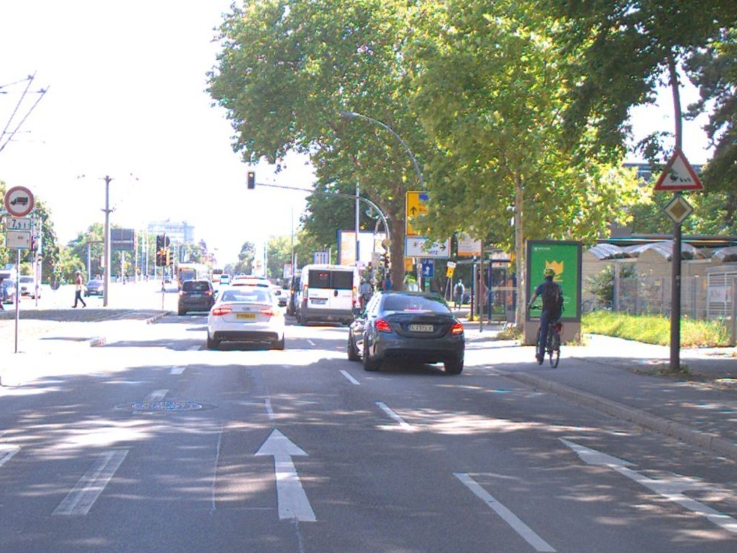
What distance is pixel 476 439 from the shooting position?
1240 cm

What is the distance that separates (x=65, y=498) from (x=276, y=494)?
59.6 inches

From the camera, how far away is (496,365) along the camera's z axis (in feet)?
78.4

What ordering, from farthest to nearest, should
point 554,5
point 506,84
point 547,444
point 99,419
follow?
1. point 506,84
2. point 554,5
3. point 99,419
4. point 547,444

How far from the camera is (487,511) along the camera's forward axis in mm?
8357

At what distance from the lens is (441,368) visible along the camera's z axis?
2282 cm

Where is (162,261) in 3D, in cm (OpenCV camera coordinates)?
(-1144, -83, 6646)

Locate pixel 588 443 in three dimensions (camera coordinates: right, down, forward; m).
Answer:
(2.15, 1.58, 12.16)

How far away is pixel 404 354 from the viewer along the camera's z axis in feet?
70.7

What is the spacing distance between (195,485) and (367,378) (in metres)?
10.9

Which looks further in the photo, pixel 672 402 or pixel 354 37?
pixel 354 37

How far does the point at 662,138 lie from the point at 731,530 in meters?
12.9

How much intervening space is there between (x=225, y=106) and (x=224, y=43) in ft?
13.0

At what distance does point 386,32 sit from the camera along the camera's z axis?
5179cm

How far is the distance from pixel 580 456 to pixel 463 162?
68.6 ft

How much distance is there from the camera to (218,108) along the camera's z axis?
58.6m

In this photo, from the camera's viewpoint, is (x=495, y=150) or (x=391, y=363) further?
(x=495, y=150)

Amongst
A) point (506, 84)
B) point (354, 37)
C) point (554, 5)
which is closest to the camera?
point (554, 5)

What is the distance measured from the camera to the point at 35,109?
121 ft

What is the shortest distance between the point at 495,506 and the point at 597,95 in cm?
1490

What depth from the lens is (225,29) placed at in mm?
53994

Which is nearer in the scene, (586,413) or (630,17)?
(586,413)

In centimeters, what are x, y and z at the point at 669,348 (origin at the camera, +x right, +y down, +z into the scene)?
(683, 156, 2834)
